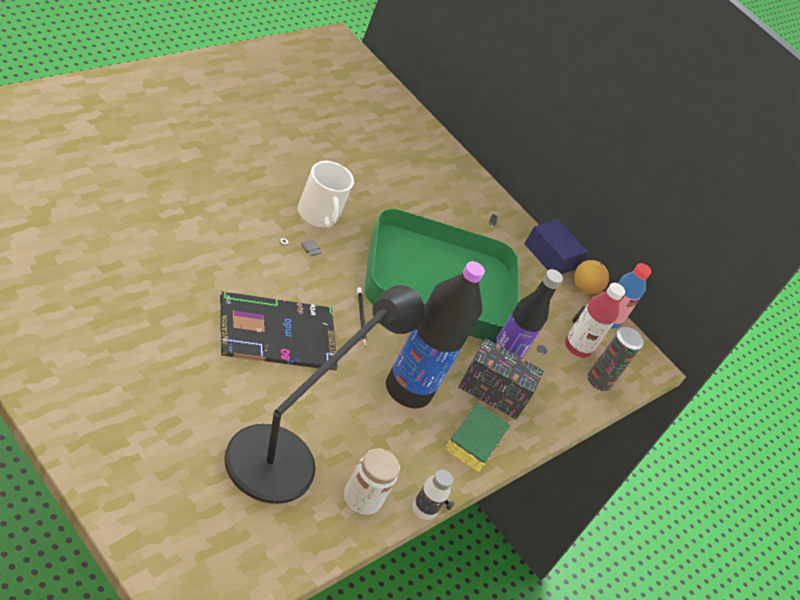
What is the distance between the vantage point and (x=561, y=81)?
2.54 meters

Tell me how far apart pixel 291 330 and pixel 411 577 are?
1057 millimetres

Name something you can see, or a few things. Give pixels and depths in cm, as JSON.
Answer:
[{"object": "bottle", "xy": [595, 322], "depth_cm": 225.3}, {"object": "jar", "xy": [371, 481], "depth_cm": 184.1}]

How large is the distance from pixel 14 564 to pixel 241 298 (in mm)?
940

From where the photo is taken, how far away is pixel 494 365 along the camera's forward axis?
2.11 meters

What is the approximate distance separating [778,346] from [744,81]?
2.00 metres

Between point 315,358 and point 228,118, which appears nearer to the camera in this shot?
point 315,358

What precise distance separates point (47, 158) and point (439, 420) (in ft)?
2.81

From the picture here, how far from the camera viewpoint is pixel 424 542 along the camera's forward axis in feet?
9.87

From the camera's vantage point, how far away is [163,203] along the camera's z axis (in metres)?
2.22

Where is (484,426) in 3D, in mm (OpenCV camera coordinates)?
(145, 217, 2069)

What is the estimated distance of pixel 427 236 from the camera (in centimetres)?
240.1

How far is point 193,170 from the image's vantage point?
230.4 centimetres

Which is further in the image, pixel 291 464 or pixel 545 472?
pixel 545 472

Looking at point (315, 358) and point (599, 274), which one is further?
point (599, 274)

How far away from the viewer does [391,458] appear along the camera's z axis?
186.3cm

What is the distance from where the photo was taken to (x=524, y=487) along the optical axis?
2992mm

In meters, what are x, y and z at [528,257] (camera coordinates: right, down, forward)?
(0.263, -0.087, 2.470)
